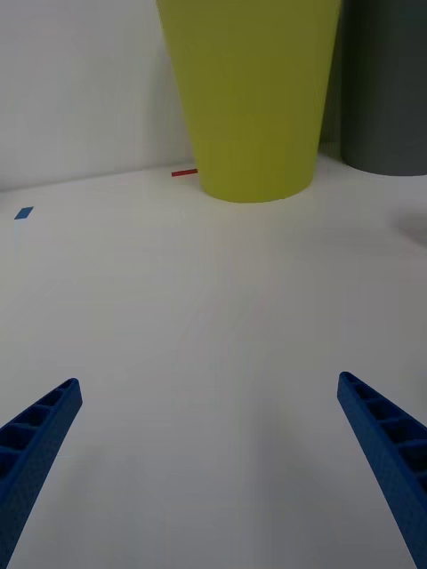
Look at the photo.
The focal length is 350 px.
Operator: What's farther from the viewpoint: point x=323, y=56 or point x=372, y=129?
Robot: I think point x=372, y=129.
Operator: Calculate the distance from point x=213, y=229 to point x=219, y=129. Report lengths in centimetres.
Robot: Around 11 centimetres.
Operator: Please determine how far apart point x=121, y=295 and point x=372, y=129 are. Report lengths in centimetres.
Robot: I'd say 37 centimetres.
Operator: Could you estimate how far point x=121, y=295 is from the camera, in centimetres?
Robot: Maybe 32 centimetres.
Operator: Assess if point x=99, y=411 is at a larger distance from the camera than point x=213, y=229.
Robot: No.
